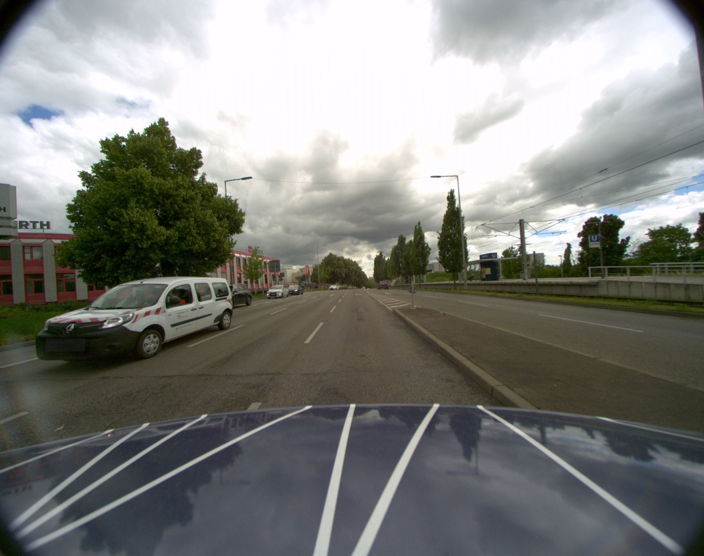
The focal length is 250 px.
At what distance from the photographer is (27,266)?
965 inches

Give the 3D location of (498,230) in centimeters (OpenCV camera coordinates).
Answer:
(1512, -523, 2570)

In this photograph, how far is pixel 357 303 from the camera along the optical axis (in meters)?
17.3

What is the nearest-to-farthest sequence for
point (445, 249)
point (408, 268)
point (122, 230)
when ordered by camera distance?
1. point (122, 230)
2. point (445, 249)
3. point (408, 268)

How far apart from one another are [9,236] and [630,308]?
32710mm

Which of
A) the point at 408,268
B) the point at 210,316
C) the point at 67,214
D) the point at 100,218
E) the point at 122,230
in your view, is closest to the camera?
the point at 210,316

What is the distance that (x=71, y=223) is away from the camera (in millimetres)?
14904

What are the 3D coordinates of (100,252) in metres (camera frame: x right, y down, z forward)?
(-13.10, -1.46, 12.82)

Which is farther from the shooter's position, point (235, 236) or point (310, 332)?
point (235, 236)

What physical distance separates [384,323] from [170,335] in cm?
648

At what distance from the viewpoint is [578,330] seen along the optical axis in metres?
7.07

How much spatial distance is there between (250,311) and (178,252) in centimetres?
519

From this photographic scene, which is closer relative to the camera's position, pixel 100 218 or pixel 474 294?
pixel 100 218

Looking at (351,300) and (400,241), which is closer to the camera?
(351,300)

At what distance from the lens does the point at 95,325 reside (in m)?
4.93

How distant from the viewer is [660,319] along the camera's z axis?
7.96 m

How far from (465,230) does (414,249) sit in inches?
448

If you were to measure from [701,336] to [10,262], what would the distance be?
45.6m

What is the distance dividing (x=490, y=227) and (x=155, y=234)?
27.7m

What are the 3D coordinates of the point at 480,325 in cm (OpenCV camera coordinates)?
(426, 151, 827)

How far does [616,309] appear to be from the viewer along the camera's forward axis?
31.7 feet

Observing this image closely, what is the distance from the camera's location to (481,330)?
6.95 meters

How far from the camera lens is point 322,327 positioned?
29.4 ft
